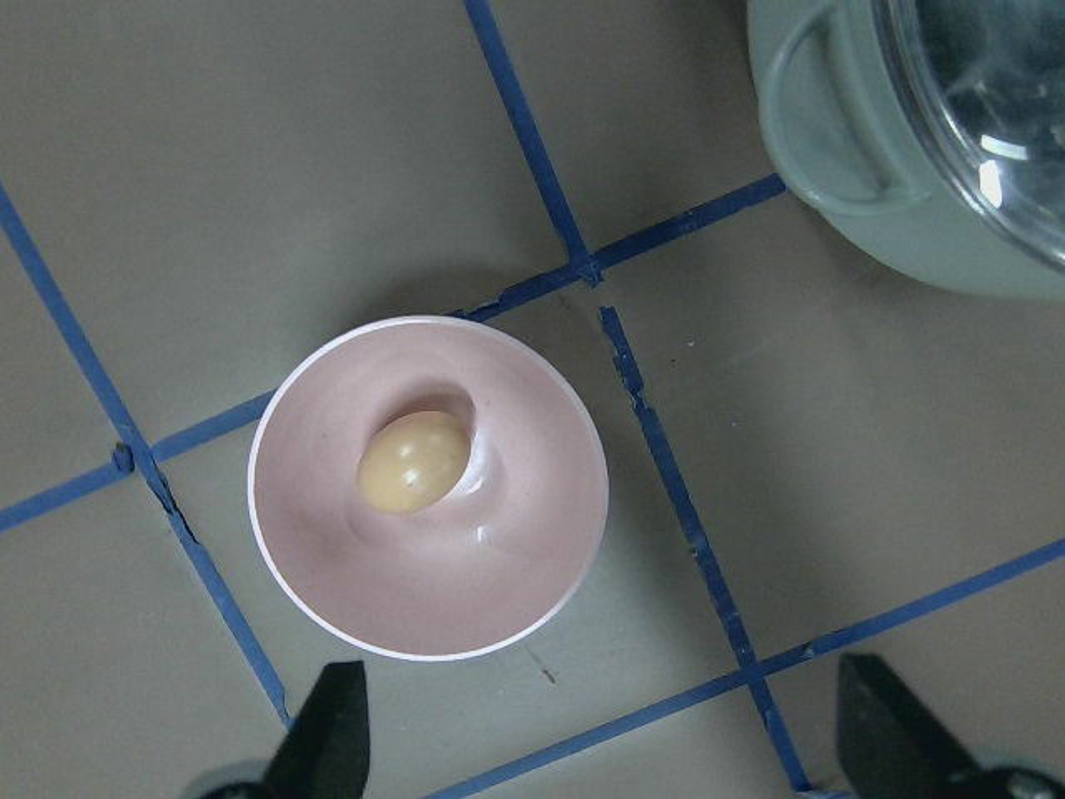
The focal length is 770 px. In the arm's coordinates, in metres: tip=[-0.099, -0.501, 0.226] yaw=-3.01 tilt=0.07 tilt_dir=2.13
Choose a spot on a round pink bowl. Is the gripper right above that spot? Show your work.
Round pink bowl: pixel (450, 581)
Spot straight below the gripper: (554, 451)
Gap right in the picture ~ -0.052 m
Gap up in the picture ~ -0.067 m
Picture right, in the arm's axes = (cos(yaw), sin(yaw)) = (cos(-3.01), sin(-3.01)) = (-0.991, -0.131)
Picture up, in the arm's axes = (-sin(yaw), cos(yaw)) = (0.131, -0.991)
Move = gap right * picture right + gap up * picture up = -0.052 * (-0.991, -0.131) + (-0.067) * (0.131, -0.991) = (0.043, 0.073) m
Target = tip + move = (-0.099, -0.501) + (0.043, 0.073) = (-0.056, -0.428) m
Length of the move = sqrt(0.043**2 + 0.073**2) = 0.085 m
Lined up (within 0.02 m)? 0.085 >= 0.02, so no
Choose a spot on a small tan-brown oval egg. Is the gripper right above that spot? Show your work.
Small tan-brown oval egg: pixel (416, 458)
Spot straight below the gripper: (554, 451)
Gap right in the picture ~ -0.064 m
Gap up in the picture ~ -0.001 m
Picture right, in the arm's axes = (cos(yaw), sin(yaw)) = (cos(-3.01), sin(-3.01)) = (-0.991, -0.131)
Picture up, in the arm's axes = (-sin(yaw), cos(yaw)) = (0.131, -0.991)
Move = gap right * picture right + gap up * picture up = -0.064 * (-0.991, -0.131) + (-0.001) * (0.131, -0.991) = (0.063, 0.009) m
Target = tip + move = (-0.099, -0.501) + (0.063, 0.009) = (-0.036, -0.492) m
Length of the move = sqrt(0.063**2 + 0.009**2) = 0.064 m
Lined up (within 0.02 m)? 0.064 >= 0.02, so no
